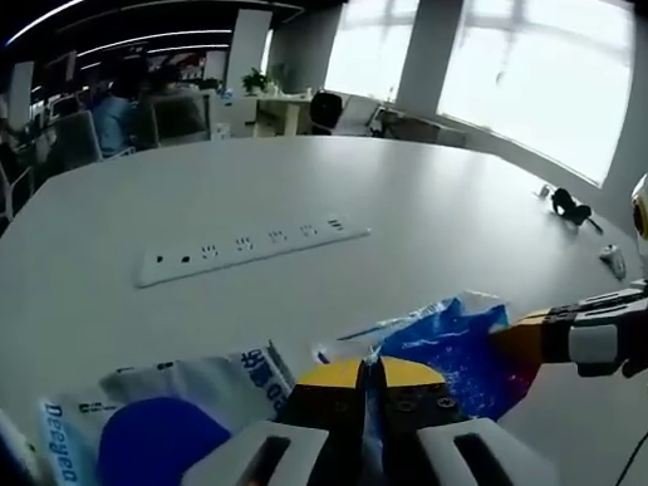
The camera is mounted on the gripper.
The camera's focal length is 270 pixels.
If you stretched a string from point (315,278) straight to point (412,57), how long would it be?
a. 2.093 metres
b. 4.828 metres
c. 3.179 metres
c.
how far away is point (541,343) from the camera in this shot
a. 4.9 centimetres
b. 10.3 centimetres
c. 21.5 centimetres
b.
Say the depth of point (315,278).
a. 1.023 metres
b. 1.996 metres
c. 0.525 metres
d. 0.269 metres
d.
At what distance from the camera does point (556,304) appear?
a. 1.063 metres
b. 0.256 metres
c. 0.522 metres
b.
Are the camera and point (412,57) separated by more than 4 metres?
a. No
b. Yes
a.
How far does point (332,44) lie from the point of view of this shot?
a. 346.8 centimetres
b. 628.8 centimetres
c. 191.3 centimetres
a.
